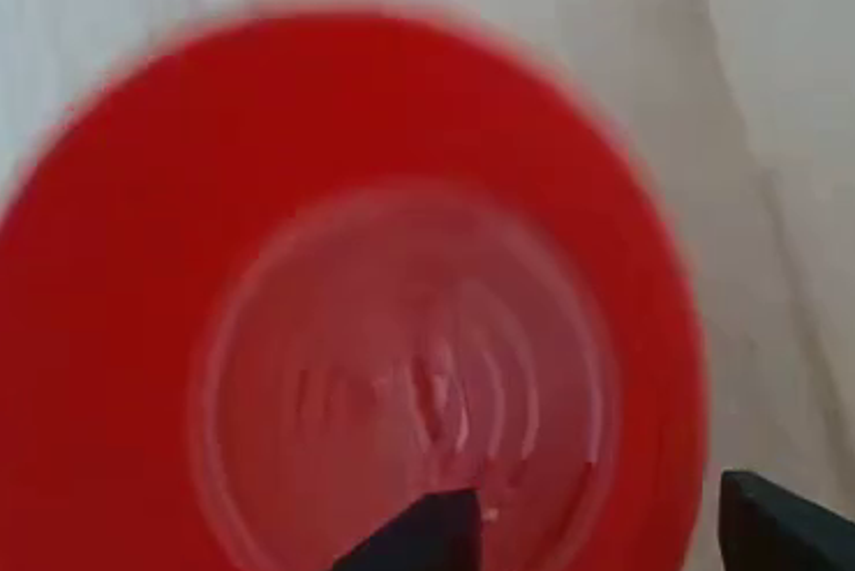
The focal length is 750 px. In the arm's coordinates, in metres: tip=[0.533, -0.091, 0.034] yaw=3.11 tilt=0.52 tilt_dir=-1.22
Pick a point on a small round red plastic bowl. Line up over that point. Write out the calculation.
Small round red plastic bowl: at (336, 137)
Where the gripper would land: (613, 492)
Offset right in the image ≈ -0.049 m
Offset up in the image ≈ 0.066 m
Image right, in the arm's axes = (cos(yaw), sin(yaw)) = (cos(3.11), sin(3.11)) = (-1.000, 0.032)
Image up, in the arm's axes = (-sin(yaw), cos(yaw)) = (-0.032, -1.000)
Move = offset right × image right + offset up × image up = -0.049 × (-1.000, 0.032) + 0.066 × (-0.032, -1.000) = (0.047, -0.068) m
Goal = tip + move = (0.533, -0.091) + (0.047, -0.068) = (0.580, -0.159) m
Distance to move = √(0.047² + (-0.068)²) = 0.083 m
Lined up before the move (within 0.02 m)? 0.083 ≥ 0.02, so no
